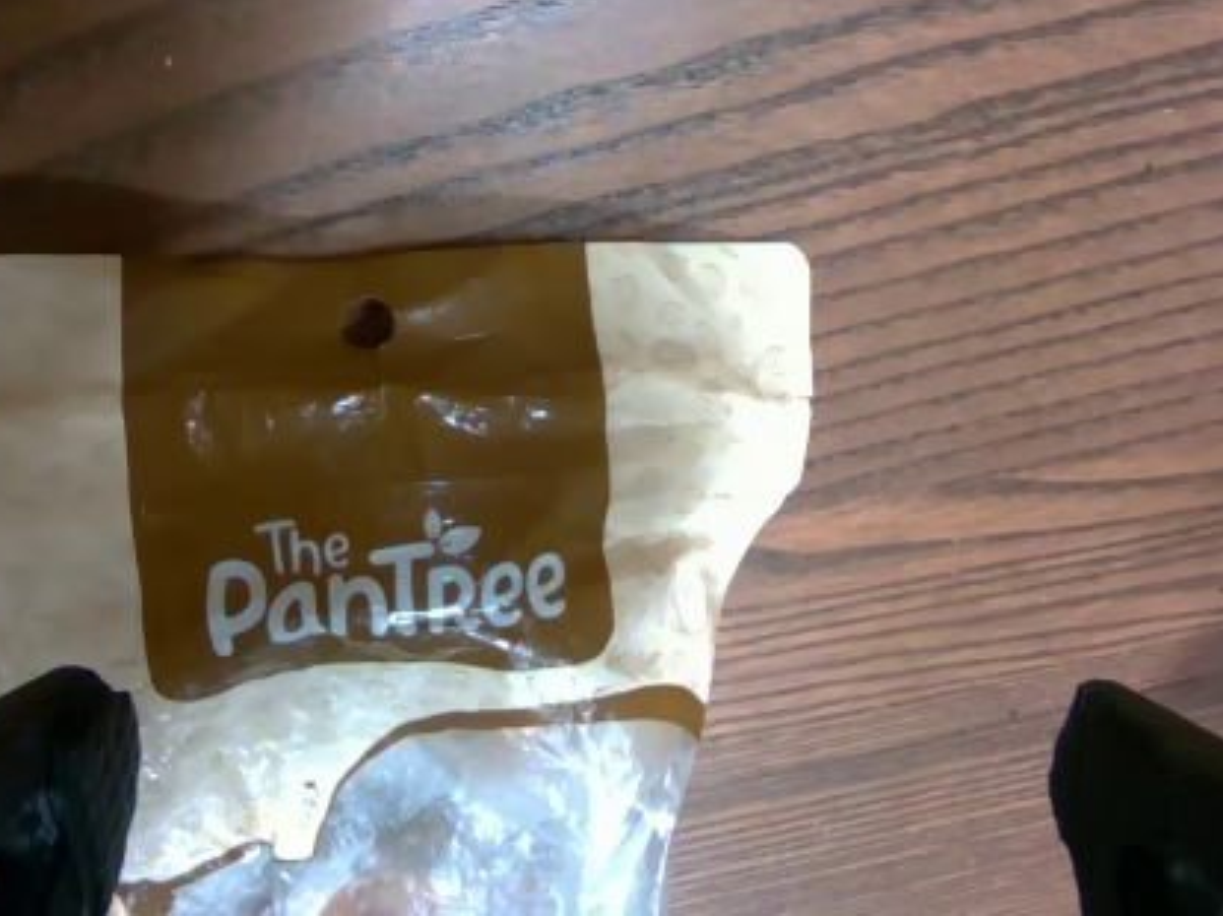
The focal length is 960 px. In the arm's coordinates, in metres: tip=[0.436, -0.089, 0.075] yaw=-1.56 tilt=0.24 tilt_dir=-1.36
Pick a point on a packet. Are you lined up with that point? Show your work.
Packet: pixel (358, 497)
Going straight down, the gripper lands at: (489, 472)
Error right in the picture ≈ -0.019 m
Error up in the picture ≈ -0.001 m
Picture right, in the arm's axes = (cos(yaw), sin(yaw)) = (cos(-1.56), sin(-1.56)) = (0.011, -1.000)
Picture up, in the arm's axes = (-sin(yaw), cos(yaw)) = (1.000, 0.011)
Move = error right × picture right + error up × picture up = -0.019 × (0.011, -1.000) + (-0.001) × (1.000, 0.011) = (-0.001, 0.019) m
Goal = tip + move = (0.436, -0.089) + (-0.001, 0.019) = (0.435, -0.070) m
Distance to move = √((-0.001)² + 0.019²) = 0.019 m
Lined up (within 0.02 m)? 0.019 < 0.02, so yes
